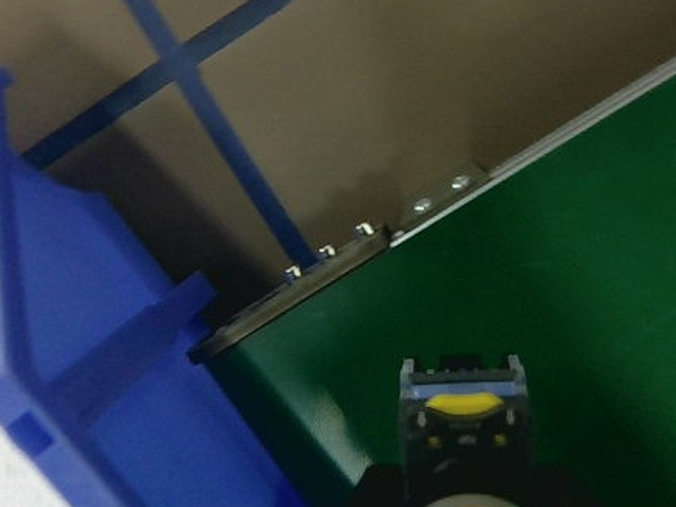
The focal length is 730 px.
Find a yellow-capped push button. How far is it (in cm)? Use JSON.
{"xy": [474, 404], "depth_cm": 15.5}
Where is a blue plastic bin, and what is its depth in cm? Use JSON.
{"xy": [85, 330], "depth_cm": 21.9}
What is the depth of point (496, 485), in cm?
14.1
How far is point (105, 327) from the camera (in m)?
0.231
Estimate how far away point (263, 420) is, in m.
0.248
